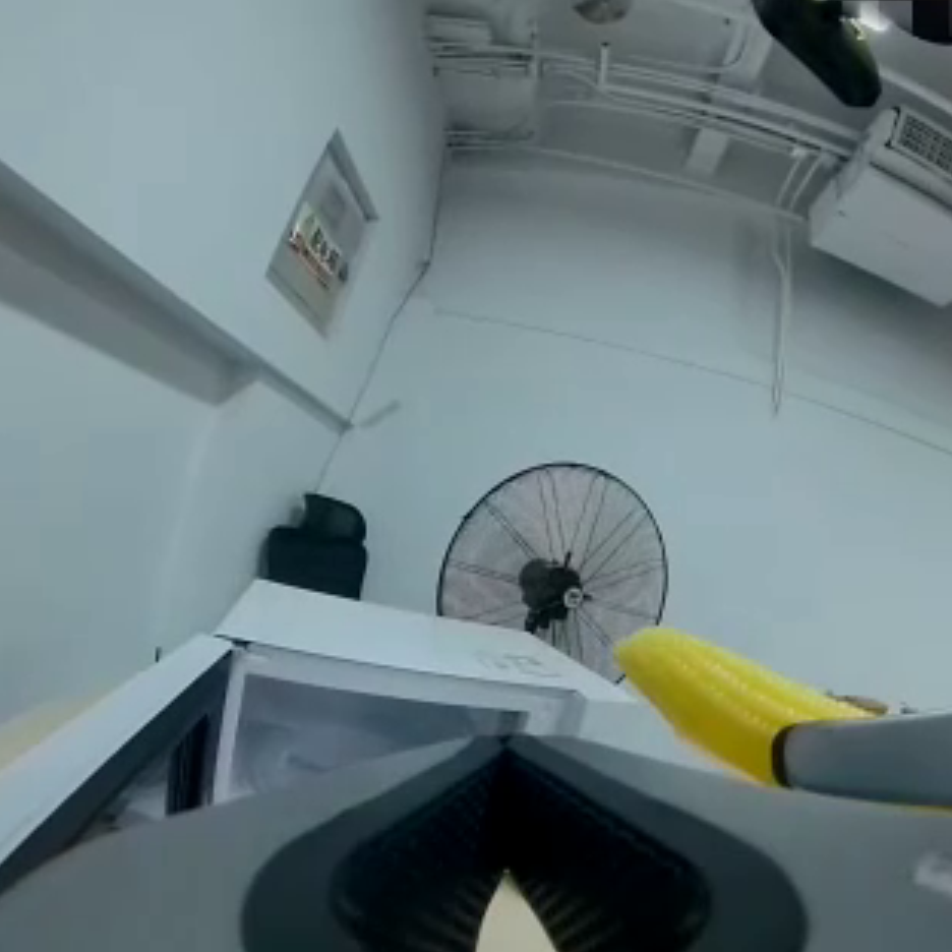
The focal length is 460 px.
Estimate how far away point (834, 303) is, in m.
1.830
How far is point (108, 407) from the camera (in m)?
0.875
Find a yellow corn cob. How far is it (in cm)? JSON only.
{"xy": [733, 706], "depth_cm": 15.0}
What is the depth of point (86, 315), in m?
0.744
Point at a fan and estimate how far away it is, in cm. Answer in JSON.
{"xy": [556, 553], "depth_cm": 140.2}
